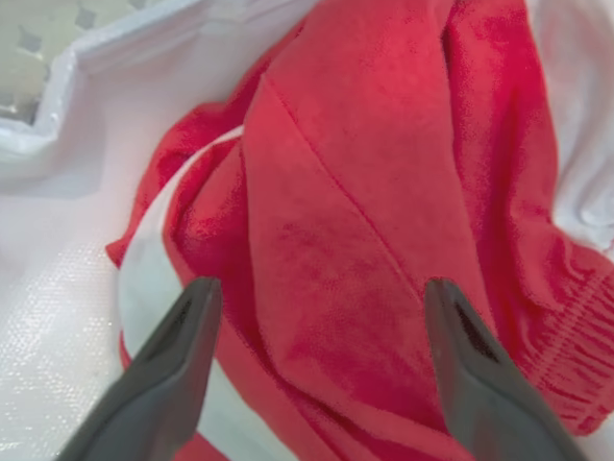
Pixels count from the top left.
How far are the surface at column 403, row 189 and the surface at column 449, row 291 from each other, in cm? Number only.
2.6
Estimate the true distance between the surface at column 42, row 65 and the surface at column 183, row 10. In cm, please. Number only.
3.3
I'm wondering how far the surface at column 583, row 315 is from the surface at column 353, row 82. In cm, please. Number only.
7.5
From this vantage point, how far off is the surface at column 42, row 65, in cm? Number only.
10.9
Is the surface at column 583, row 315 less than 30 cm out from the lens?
Yes.
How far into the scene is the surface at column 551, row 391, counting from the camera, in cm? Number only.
11.9
